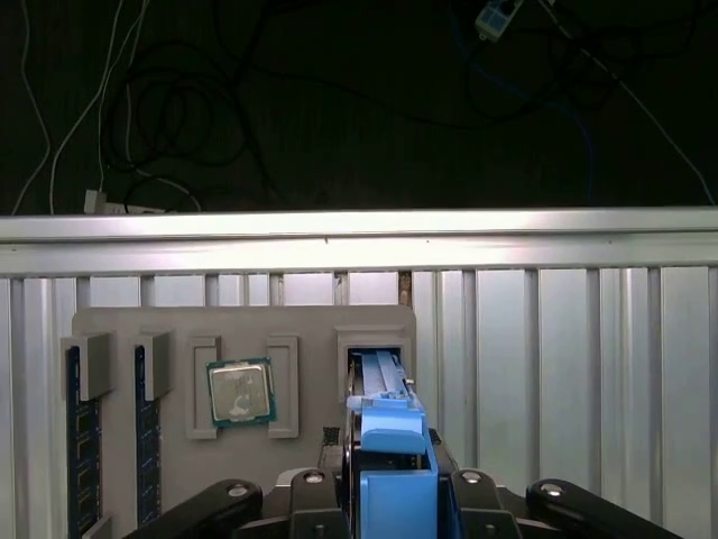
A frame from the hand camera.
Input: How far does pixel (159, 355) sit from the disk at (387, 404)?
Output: Approximately 16.5 cm.
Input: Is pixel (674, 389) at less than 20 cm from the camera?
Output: no
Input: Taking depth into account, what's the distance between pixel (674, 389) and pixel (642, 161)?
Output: It's about 105.7 cm.
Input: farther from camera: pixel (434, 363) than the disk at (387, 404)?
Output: yes
